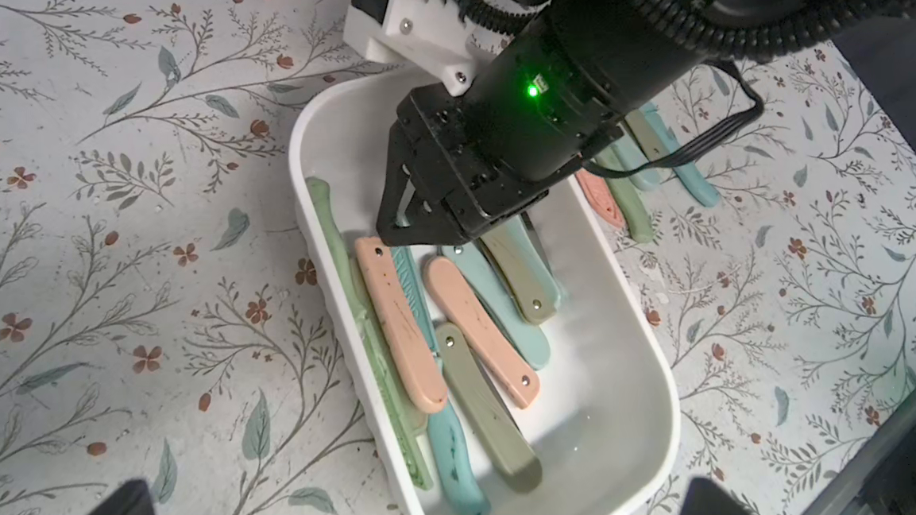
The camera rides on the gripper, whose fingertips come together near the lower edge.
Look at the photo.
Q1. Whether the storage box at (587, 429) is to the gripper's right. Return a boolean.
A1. true

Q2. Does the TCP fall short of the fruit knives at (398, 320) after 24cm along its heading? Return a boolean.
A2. false

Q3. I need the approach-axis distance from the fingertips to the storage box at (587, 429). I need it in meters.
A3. approx. 0.168m

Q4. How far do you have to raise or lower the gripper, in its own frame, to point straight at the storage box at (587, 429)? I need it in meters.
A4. 0.172m down

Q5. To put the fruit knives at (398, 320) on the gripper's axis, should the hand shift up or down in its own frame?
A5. down

